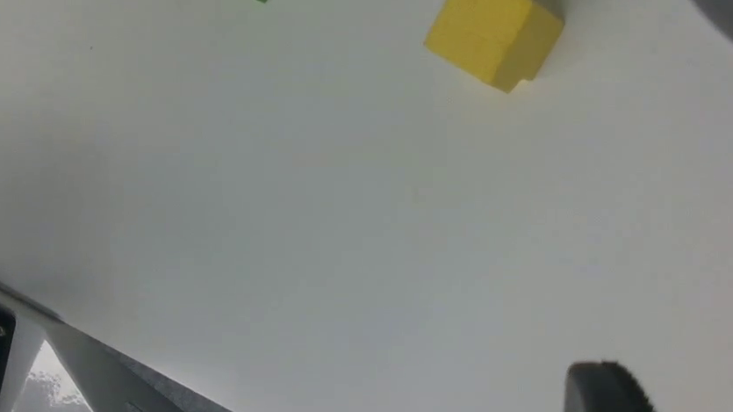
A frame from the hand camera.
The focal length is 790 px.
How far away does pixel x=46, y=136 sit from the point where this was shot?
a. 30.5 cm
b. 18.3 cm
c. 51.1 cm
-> c
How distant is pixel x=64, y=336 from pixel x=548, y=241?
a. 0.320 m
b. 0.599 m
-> a
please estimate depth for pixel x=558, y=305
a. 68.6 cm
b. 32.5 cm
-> b
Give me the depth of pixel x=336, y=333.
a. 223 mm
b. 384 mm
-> b
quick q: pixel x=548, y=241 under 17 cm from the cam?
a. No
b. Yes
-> a
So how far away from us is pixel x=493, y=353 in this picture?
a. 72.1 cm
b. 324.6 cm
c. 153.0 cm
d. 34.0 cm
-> d
